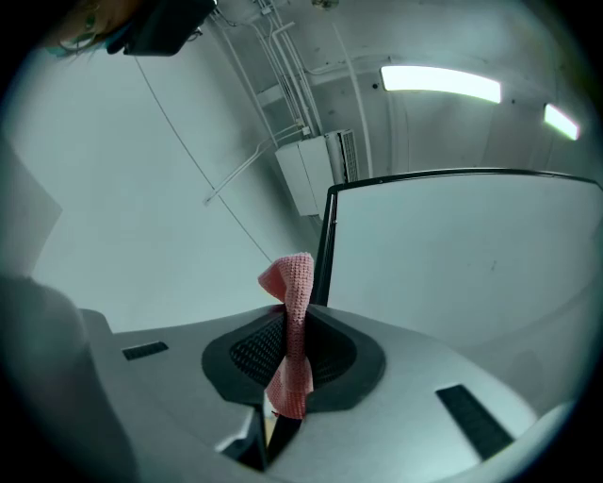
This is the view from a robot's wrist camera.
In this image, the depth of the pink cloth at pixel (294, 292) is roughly 3.5in.
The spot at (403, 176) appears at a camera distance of 8.6in.
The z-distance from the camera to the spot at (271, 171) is 65.5in.
